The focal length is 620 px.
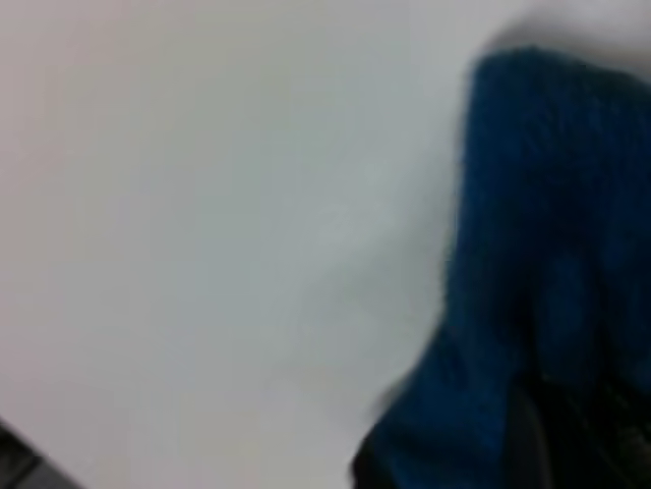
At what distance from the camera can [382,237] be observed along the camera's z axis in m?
0.149

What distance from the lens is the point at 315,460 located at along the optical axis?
186mm

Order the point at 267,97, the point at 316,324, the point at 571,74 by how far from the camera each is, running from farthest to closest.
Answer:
1. the point at 316,324
2. the point at 267,97
3. the point at 571,74

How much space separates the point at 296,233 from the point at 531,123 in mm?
61

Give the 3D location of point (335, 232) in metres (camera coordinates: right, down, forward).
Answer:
(0.004, -0.004, 0.152)

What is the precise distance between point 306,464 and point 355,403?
0.030 m

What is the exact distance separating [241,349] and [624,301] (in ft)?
0.326

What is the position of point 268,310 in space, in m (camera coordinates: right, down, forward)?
(-0.014, 0.016, 0.168)

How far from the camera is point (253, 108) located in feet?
0.476

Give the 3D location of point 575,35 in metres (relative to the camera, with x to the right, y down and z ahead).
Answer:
(0.049, -0.041, 0.120)

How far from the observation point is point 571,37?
120 millimetres

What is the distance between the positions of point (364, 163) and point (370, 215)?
0.013m

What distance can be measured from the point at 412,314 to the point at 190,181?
66mm

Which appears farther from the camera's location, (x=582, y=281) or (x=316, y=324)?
(x=316, y=324)

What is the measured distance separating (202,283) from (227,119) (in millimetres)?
48

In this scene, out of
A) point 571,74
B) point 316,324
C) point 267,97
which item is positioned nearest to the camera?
point 571,74

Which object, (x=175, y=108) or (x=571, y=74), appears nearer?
(x=571, y=74)

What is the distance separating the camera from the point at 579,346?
13.3 centimetres

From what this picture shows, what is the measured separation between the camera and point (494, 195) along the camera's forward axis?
0.134 m

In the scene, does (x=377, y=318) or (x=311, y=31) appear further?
(x=377, y=318)

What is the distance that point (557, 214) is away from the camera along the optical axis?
0.131 meters

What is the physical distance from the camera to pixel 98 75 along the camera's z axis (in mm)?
154

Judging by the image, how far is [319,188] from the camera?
0.488 ft
